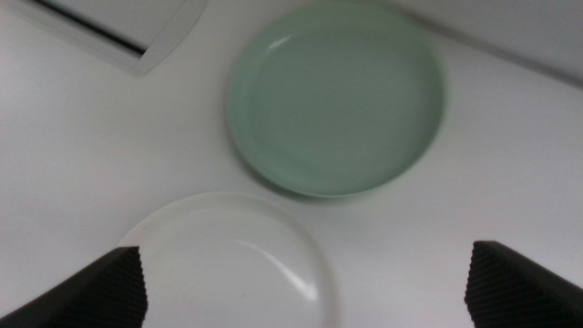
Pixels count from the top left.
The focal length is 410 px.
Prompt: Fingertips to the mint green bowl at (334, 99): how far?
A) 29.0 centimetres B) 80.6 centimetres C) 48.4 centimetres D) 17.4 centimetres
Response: A)

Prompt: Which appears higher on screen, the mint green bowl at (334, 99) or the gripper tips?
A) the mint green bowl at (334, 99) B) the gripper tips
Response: A)

